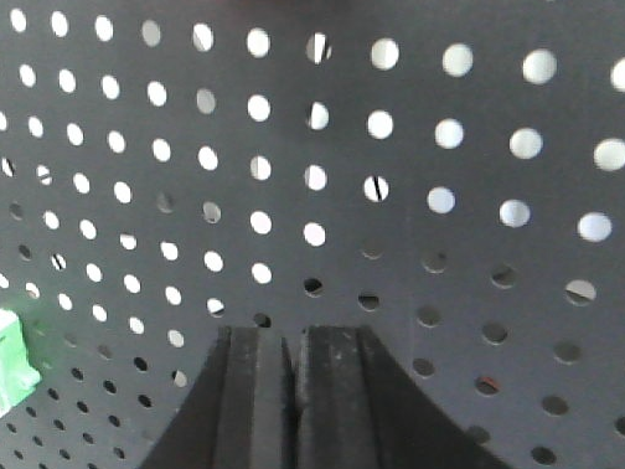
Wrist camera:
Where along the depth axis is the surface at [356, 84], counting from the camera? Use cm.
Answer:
About 15.2 centimetres.
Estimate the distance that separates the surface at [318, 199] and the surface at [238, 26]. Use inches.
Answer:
About 2.0 inches.
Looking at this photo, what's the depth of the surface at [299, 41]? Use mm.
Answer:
About 154 millimetres.
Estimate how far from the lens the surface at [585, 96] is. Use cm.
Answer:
About 13.2 centimetres.
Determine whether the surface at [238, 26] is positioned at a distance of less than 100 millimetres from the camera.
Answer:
No.
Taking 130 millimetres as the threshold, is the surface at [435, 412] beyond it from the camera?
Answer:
No.
